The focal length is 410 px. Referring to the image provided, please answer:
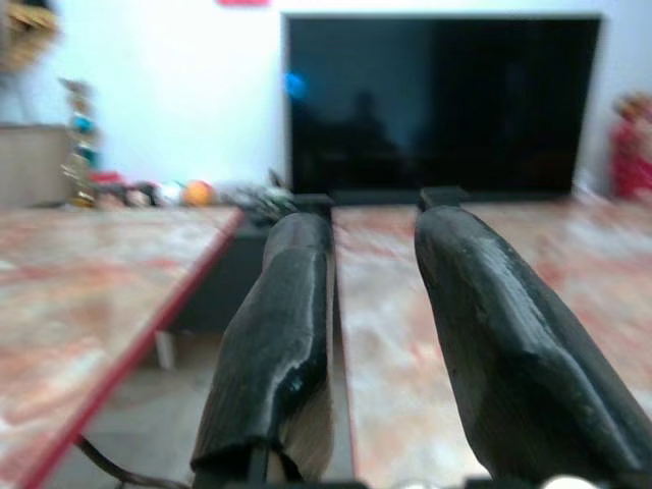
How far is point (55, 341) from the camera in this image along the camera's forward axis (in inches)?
17.26

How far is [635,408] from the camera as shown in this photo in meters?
0.06

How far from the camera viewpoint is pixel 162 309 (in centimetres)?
51.8

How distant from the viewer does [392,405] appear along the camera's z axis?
339mm

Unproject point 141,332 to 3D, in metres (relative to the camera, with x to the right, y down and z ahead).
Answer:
(-0.206, 0.102, 0.460)

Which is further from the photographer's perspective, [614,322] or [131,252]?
[131,252]

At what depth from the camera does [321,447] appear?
6.8 cm

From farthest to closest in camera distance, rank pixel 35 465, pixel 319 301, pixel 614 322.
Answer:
pixel 614 322
pixel 35 465
pixel 319 301

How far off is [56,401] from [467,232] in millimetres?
391

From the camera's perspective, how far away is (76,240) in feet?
2.73

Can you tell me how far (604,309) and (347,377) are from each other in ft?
1.13

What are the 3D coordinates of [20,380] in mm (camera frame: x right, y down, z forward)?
(-275, 125, 372)

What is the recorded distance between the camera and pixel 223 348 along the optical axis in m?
0.07

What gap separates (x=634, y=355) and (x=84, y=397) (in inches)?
20.05

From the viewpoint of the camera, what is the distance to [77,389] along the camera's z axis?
1.180 ft

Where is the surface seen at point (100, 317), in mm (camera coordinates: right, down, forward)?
(-271, 91, 495)

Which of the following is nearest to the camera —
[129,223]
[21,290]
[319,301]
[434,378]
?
[319,301]

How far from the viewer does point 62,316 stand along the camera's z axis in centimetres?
49.7

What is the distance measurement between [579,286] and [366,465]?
0.44 metres

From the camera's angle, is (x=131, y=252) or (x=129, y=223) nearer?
(x=131, y=252)

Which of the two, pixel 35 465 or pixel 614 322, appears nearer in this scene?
pixel 35 465

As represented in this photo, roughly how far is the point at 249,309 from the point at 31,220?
1150 millimetres

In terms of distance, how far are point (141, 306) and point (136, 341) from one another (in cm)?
9.7
